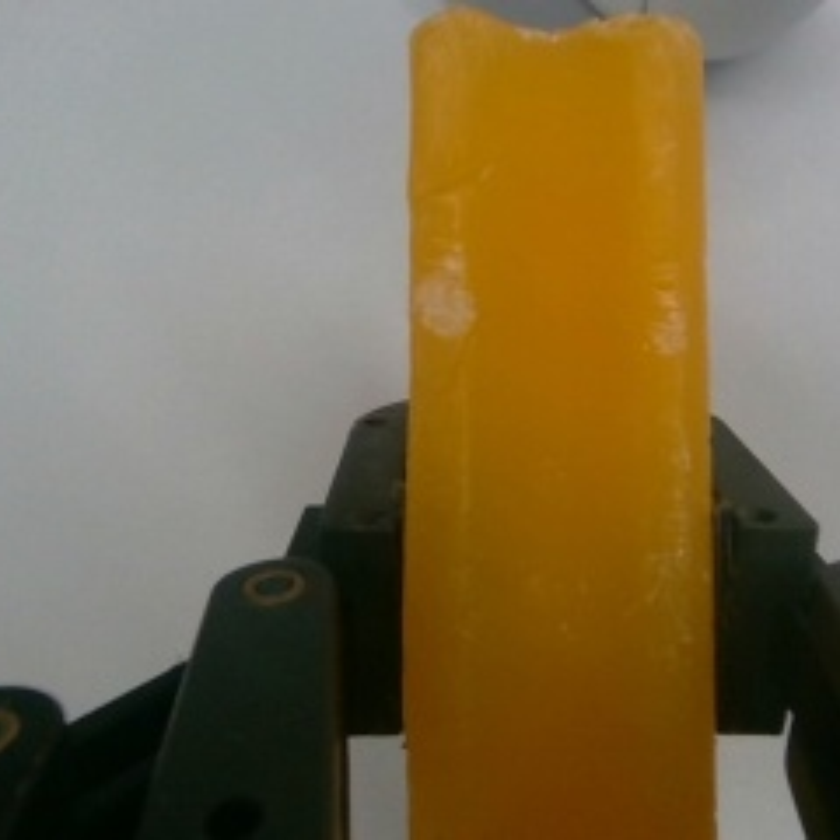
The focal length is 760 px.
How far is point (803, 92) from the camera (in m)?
0.229
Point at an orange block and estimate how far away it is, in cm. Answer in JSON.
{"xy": [558, 621], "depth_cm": 7.1}
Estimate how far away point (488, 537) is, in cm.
7.2
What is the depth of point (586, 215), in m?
0.072
